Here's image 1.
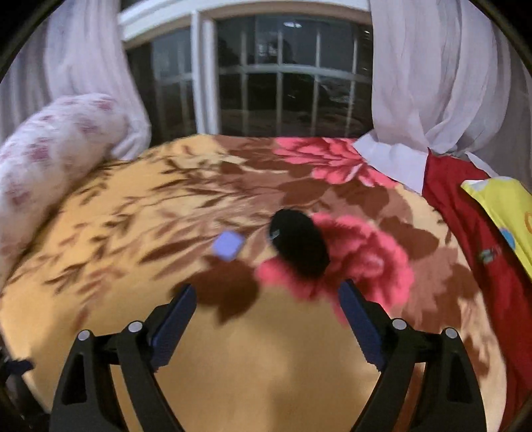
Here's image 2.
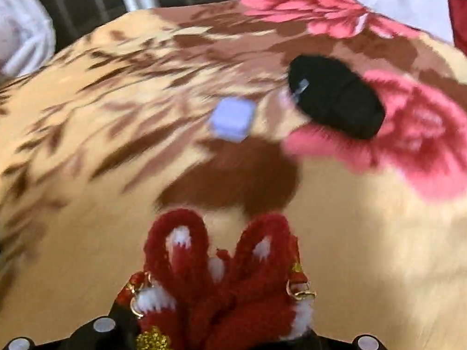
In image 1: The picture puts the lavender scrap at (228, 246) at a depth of twenty-five centimetres.
